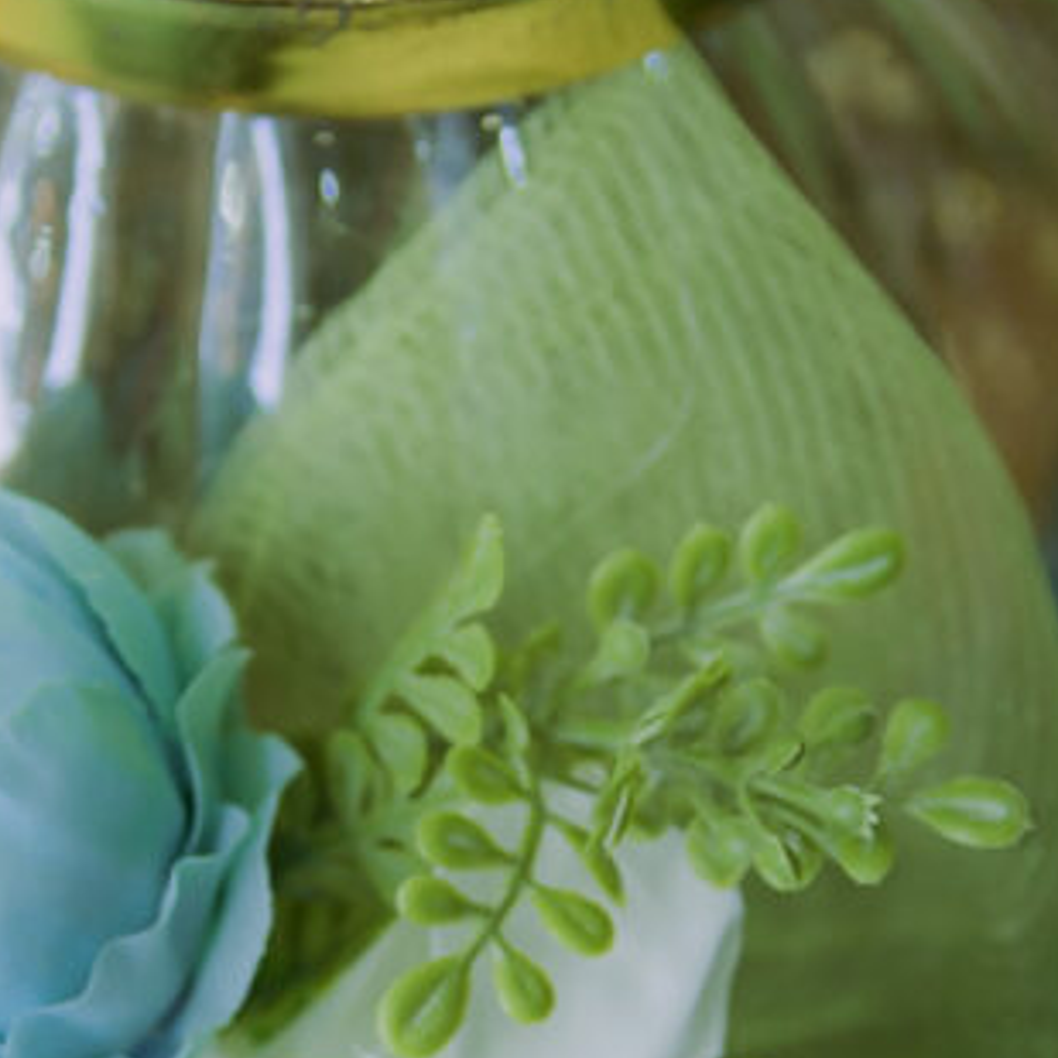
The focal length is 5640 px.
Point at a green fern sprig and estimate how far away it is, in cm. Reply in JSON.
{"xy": [611, 768], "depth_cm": 34.4}
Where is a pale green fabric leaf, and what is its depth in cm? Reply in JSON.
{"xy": [662, 426], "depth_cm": 37.8}
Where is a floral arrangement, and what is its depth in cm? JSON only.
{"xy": [258, 881], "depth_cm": 34.7}
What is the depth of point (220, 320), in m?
0.39
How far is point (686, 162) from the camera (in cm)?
37.7
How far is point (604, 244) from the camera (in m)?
0.38
